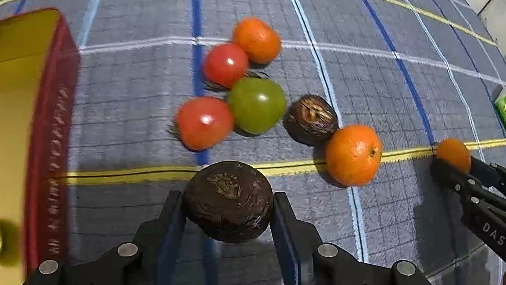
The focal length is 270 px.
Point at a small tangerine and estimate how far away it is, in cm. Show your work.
Pixel: (257, 38)
Endpoints: (240, 20), (274, 60)
Span in pixels = √((274 − 240)² + (60 − 20)²) = 52 px
True span ≈ 3.8 cm
Depth = focal length × true span / span in pixels = 270 × 3.8 / 52 = 19.7 cm
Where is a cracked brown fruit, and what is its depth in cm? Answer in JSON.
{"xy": [313, 120], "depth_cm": 17.0}
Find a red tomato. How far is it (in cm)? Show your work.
Pixel: (204, 122)
Endpoints: (179, 134), (230, 109)
Span in pixels = √((230 − 179)² + (134 − 109)²) = 57 px
True span ≈ 3.4 cm
Depth = focal length × true span / span in pixels = 270 × 3.4 / 57 = 16.1 cm
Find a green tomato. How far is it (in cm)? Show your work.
Pixel: (257, 104)
Endpoints: (249, 76), (267, 131)
Span in pixels = √((267 − 249)² + (131 − 76)²) = 58 px
True span ≈ 3.6 cm
Depth = focal length × true span / span in pixels = 270 × 3.6 / 58 = 16.8 cm
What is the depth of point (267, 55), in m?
0.189
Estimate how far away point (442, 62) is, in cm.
25.6
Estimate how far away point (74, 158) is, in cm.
16.0
